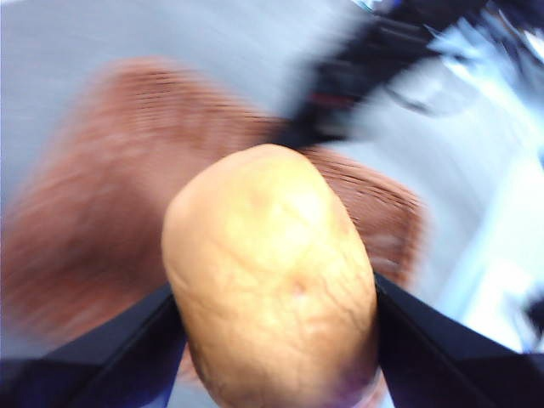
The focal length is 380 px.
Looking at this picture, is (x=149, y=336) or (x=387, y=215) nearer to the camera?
(x=149, y=336)

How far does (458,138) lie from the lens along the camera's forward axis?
2.213 feet

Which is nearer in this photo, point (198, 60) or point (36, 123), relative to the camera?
point (36, 123)

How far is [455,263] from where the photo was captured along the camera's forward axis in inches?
20.47

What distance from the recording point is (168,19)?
661 mm

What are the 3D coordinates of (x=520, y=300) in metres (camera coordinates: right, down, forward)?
(0.319, 0.126, 0.511)

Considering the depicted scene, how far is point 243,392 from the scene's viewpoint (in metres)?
0.092

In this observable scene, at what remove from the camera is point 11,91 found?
0.502 m

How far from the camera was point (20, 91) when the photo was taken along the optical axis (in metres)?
0.505

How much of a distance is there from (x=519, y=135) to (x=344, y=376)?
0.782 metres

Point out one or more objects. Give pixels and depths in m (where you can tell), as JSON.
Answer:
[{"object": "tan potato", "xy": [272, 280], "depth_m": 0.089}, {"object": "blurred basket", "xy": [93, 230]}]

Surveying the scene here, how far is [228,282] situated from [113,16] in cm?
68.2

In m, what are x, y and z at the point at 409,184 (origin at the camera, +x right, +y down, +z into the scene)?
(0.197, -0.031, 0.584)

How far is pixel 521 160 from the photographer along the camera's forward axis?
68.4cm

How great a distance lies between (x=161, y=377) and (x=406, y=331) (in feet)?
0.219

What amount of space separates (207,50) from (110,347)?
0.631m

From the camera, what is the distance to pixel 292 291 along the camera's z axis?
0.296 feet

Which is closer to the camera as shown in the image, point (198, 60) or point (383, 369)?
point (383, 369)
